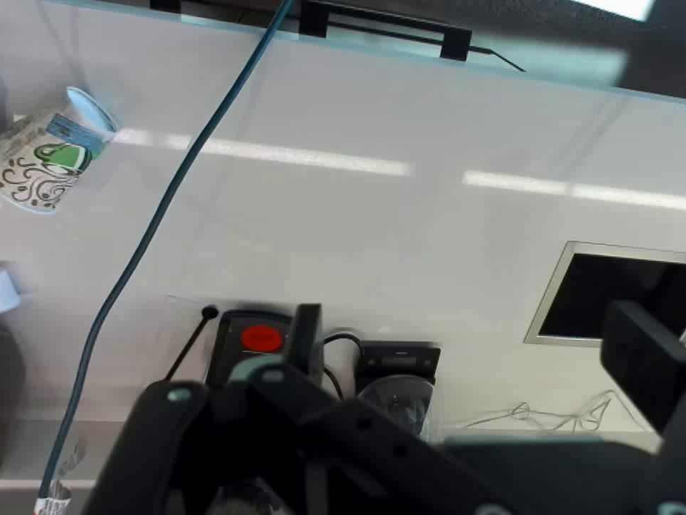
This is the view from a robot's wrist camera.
What is the maximum extent of the paper coffee cup at [36, 159]? Report lengths in cm. Just the number. 13.1
The paper coffee cup at [36, 159] is how far from the camera? Report lengths in cm. Just the number. 50.8
